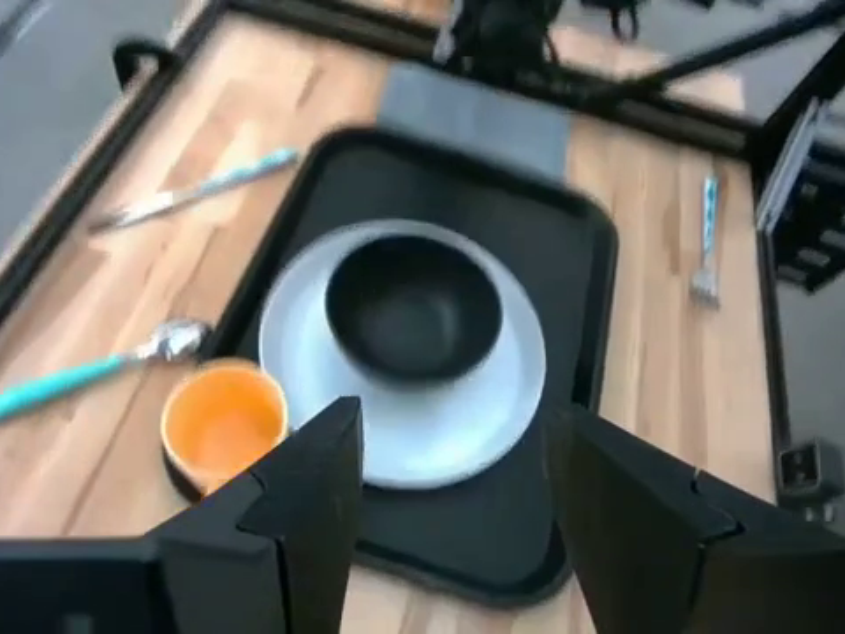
How far past the fingertips, in the pointing direction, is the black tray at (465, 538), in centimetres?
28.8cm.
What lateral and vertical jog brings the TCP onto the line toward the cup, in centimetres?
16.0cm to the left and 18.7cm down.
The black tray, left or right of the fingertips, and how much, in centimetres?
4.1cm to the right.
How far ahead of your fingertips is the cup, counting only the way the gripper faces, in centimetres?
32.2cm.
